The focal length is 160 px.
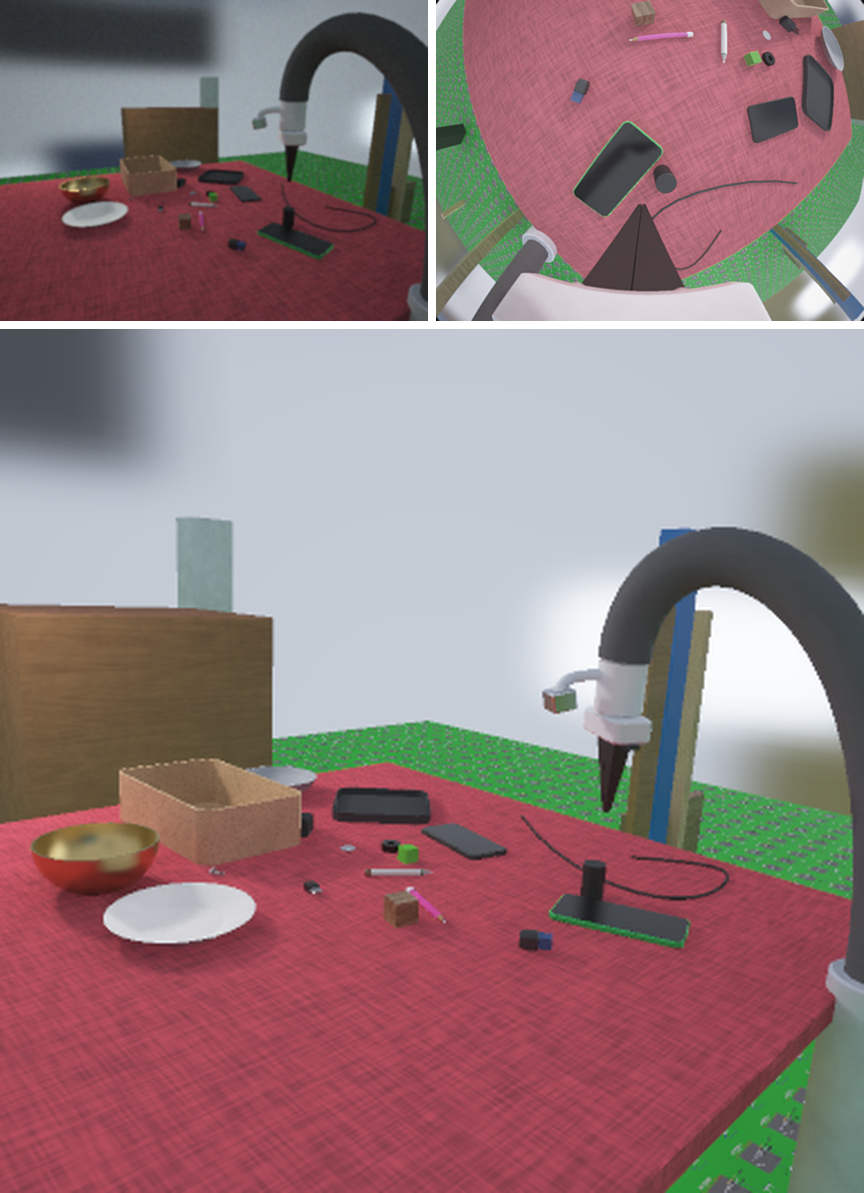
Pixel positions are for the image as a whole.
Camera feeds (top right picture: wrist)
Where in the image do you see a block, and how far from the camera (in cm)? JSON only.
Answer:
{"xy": [643, 13], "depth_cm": 17.5}

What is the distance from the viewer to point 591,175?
25.2 cm

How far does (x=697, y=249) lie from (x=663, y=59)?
370 millimetres

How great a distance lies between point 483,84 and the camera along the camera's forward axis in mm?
199

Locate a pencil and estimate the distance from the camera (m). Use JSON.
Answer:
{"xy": [662, 36], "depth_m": 0.206}

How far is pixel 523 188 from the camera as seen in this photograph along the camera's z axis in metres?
0.26

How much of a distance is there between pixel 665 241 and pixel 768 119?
30.8 cm

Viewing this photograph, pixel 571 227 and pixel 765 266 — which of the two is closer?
pixel 571 227

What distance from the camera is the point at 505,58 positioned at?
7.61 inches

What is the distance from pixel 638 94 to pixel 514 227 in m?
2.02

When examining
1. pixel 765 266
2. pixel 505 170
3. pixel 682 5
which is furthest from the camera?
pixel 765 266

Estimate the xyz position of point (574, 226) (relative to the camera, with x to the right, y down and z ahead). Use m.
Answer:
(-0.148, 0.130, 0.283)

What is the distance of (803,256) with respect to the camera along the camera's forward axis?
765 millimetres

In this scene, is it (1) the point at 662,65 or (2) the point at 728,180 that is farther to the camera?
(2) the point at 728,180

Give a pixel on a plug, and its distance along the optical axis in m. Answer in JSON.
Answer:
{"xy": [579, 90], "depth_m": 0.209}

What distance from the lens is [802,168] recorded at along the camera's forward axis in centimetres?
28.5

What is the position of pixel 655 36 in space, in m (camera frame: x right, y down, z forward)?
(0.009, -0.192, 0.206)

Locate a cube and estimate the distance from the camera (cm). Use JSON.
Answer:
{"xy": [752, 58], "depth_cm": 20.5}

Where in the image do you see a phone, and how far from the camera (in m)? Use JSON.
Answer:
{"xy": [617, 168], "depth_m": 0.252}

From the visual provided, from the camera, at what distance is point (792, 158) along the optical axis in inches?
10.84

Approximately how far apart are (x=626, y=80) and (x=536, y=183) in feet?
0.81

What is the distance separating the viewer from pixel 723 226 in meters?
0.30

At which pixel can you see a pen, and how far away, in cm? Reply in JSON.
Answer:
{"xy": [723, 39], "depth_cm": 20.7}
